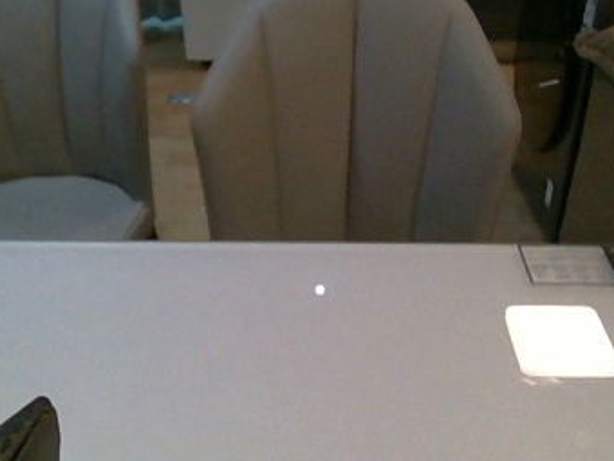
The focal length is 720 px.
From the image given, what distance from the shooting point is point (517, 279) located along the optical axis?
796 millimetres

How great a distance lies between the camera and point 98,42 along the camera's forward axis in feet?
3.989

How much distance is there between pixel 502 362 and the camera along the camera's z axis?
0.663 m

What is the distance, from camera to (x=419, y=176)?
1.025 m

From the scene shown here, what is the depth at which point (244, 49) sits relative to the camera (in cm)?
99.3

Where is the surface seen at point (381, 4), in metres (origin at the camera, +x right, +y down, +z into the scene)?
(0.104, -0.313, 1.018)

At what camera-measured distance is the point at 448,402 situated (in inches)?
24.34

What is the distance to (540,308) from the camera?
741 millimetres

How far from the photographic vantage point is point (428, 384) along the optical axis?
0.637 metres

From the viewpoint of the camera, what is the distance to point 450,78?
0.989 meters
